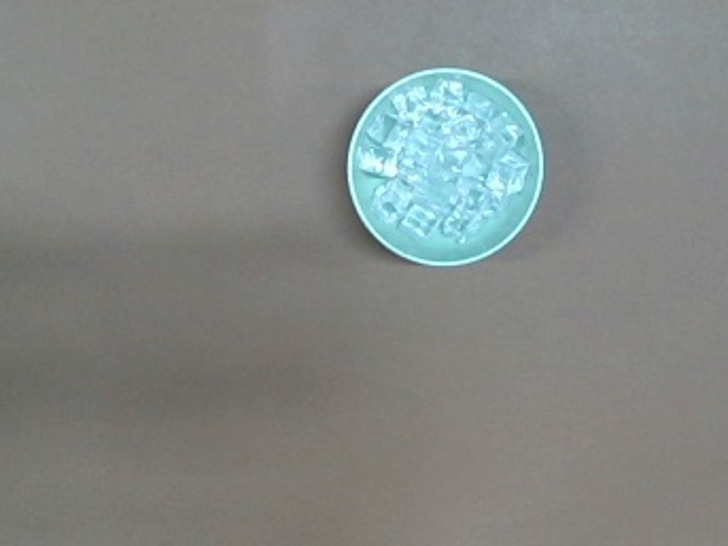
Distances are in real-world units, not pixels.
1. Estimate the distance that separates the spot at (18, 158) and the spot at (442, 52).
32.5 centimeters.
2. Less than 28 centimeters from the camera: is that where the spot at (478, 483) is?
Nope.
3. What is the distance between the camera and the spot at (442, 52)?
60.2 centimeters.
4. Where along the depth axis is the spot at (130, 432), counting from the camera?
66.9 centimeters.
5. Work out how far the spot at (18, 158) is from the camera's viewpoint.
62.9 centimeters.
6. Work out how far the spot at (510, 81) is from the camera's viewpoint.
60.4 centimeters.
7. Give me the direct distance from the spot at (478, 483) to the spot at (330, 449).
12.6 centimeters.
